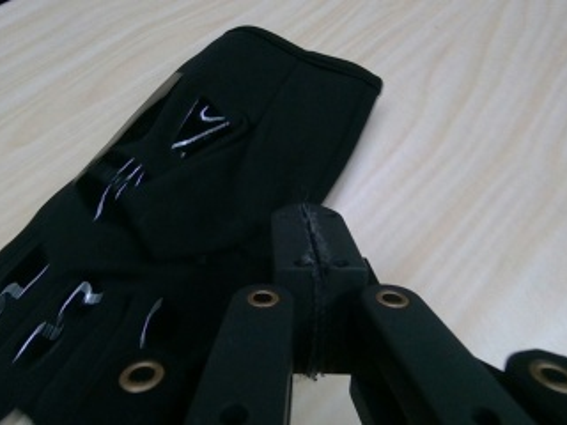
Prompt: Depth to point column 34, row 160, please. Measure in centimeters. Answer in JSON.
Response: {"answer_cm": 17.5}

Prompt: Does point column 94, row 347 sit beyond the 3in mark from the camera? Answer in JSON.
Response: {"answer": true}

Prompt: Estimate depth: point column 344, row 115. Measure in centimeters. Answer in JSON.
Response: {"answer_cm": 17.5}

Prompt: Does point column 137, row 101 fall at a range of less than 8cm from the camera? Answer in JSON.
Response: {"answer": false}

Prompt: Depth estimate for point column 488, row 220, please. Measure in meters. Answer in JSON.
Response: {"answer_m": 0.168}

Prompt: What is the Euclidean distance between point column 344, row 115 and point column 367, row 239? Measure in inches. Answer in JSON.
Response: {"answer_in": 2.3}

